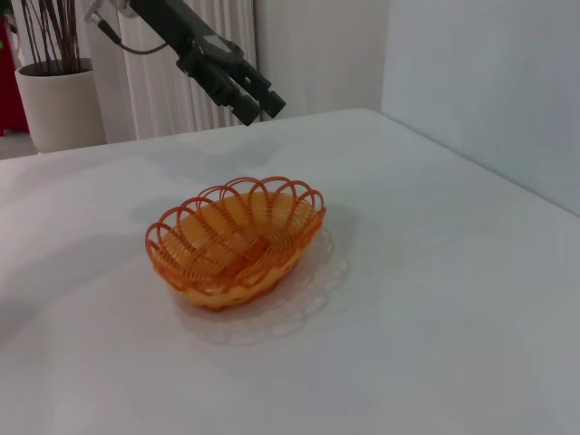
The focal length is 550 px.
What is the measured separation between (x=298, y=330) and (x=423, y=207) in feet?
0.767

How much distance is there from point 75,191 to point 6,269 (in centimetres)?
15.8

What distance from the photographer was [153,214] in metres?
0.569

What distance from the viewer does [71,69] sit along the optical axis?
6.473ft

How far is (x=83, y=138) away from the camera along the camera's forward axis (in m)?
1.924

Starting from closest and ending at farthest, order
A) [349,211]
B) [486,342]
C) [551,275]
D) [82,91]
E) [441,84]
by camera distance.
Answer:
[486,342] → [551,275] → [349,211] → [441,84] → [82,91]

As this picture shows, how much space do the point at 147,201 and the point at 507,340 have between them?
387 mm

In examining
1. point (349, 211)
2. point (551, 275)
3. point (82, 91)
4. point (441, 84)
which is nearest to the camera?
point (551, 275)

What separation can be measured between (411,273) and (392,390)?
0.136 metres

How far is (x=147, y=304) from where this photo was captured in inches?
17.02

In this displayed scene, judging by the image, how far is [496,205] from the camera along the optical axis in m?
0.575

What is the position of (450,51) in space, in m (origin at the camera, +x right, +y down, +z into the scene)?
(0.195, -0.211, 0.695)

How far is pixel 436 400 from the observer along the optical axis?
0.341 metres

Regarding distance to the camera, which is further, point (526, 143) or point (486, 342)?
point (526, 143)

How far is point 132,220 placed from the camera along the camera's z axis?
558mm

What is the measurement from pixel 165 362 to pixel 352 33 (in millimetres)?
1136

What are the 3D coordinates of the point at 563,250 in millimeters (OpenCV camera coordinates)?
(238, 28, 493)

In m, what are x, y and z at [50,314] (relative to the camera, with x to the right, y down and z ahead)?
(-0.188, 0.074, 0.424)

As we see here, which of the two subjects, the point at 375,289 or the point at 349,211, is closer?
the point at 375,289

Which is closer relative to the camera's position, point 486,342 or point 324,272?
point 486,342

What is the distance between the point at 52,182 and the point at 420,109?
19.32 inches

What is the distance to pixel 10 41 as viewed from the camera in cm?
254.7

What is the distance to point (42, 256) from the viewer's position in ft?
1.638
